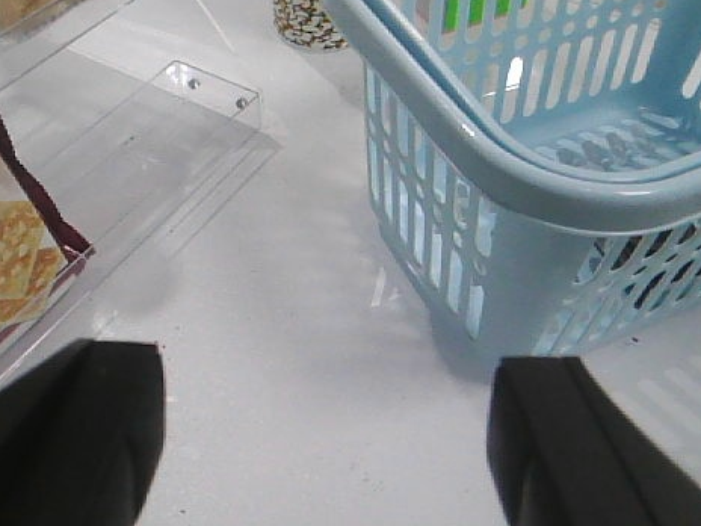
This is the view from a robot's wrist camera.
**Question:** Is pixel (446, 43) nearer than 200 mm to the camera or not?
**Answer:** no

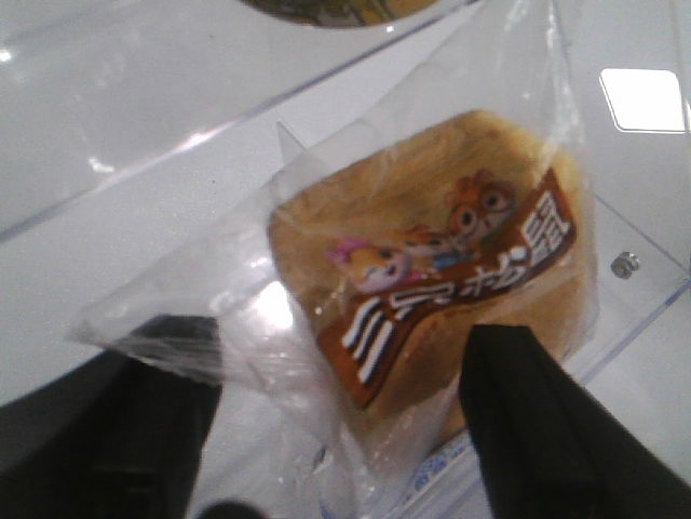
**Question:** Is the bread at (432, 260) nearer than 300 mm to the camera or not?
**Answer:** yes

